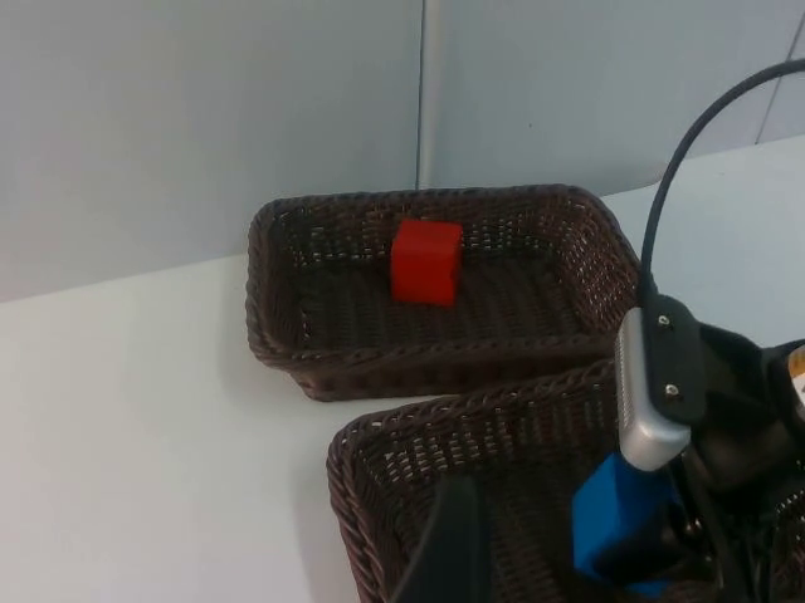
The red cube is roughly 0.053 meters across.
The estimated depth of the red cube from the camera is 0.590 meters.
